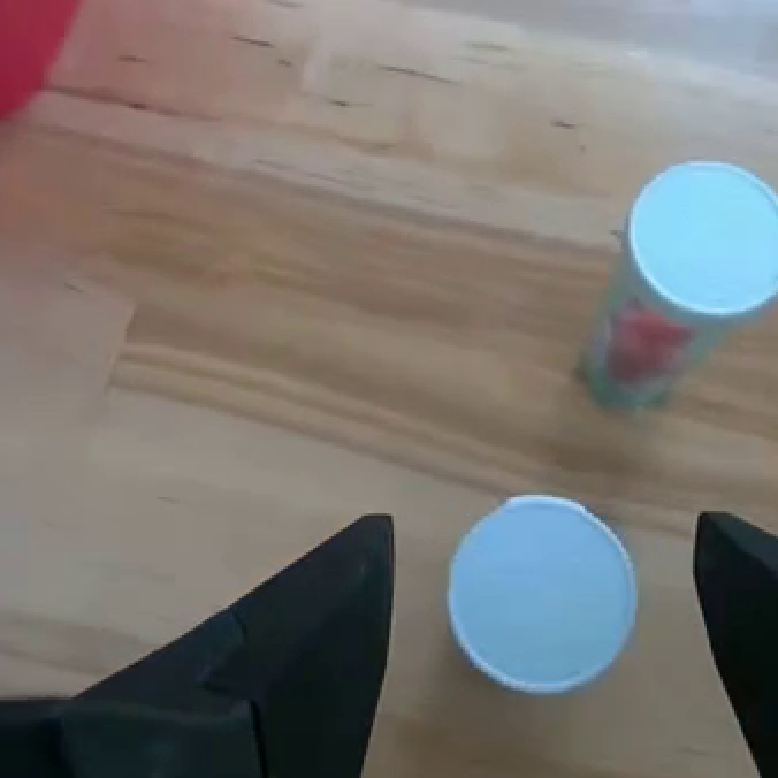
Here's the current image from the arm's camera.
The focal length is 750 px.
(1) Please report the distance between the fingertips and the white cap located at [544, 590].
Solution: Roughly 11 mm.
